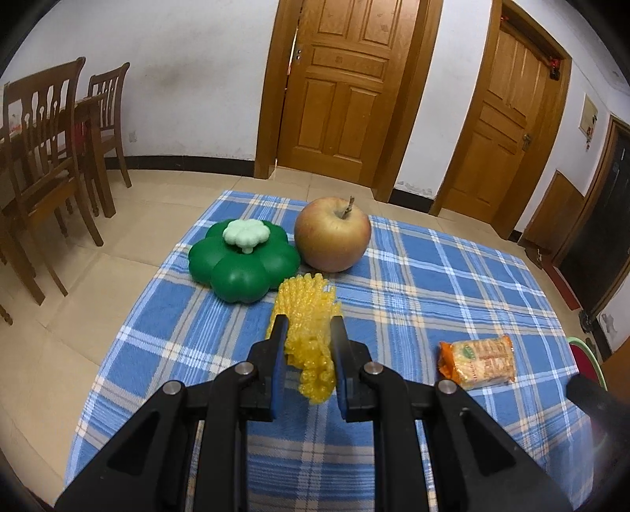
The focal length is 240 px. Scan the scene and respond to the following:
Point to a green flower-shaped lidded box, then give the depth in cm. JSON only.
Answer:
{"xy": [242, 264], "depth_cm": 17.9}

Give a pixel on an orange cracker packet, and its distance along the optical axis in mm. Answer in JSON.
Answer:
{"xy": [478, 360], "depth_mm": 148}

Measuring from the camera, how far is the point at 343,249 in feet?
0.65

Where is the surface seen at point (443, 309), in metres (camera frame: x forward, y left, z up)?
(0.213, -0.131, -0.049)

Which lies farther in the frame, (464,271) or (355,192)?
(355,192)

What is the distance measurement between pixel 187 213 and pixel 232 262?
1238mm

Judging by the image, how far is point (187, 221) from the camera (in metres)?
1.16

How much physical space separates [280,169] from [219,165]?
490 mm

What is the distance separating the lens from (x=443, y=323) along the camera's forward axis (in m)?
0.20

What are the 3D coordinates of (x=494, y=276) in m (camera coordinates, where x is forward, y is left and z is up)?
(0.277, -0.262, -0.024)

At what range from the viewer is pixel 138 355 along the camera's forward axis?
0.419ft

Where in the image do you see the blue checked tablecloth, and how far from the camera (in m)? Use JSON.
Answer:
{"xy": [433, 276], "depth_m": 0.252}

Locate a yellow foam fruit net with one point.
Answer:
[307,311]

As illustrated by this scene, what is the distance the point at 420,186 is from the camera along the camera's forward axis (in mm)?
1585

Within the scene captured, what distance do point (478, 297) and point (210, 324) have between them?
0.28 metres

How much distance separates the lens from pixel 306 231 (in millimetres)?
198

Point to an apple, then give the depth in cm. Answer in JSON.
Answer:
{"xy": [333, 234], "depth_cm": 19.3}

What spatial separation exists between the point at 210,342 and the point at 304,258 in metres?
0.11

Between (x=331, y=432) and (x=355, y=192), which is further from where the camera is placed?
(x=355, y=192)

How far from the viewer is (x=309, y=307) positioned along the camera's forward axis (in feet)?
0.42

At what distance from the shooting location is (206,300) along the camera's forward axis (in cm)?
17.8

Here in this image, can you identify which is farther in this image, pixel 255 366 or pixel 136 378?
pixel 136 378
